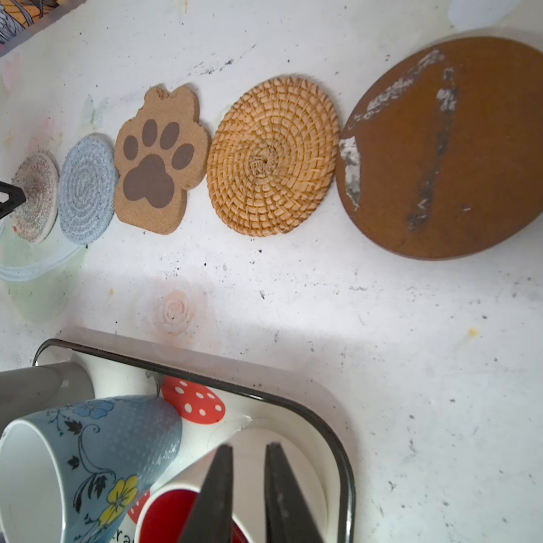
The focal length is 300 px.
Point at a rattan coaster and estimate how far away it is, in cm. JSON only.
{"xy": [272, 155], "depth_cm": 21.9}
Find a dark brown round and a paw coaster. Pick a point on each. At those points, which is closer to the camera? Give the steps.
Dark brown round: at (459, 136), depth ≈ 15.8 cm
Paw coaster: at (161, 153), depth ≈ 27.3 cm
Comparison: 15.8 < 27.3
Closer: dark brown round
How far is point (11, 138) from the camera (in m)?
0.43
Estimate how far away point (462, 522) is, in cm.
16.1
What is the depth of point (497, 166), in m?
0.15
